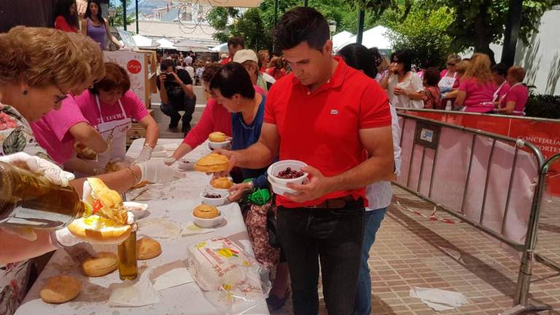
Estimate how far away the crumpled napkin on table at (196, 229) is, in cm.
230.5
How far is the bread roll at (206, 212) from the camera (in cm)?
237.3
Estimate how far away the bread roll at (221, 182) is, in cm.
295.5
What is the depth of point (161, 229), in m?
2.283
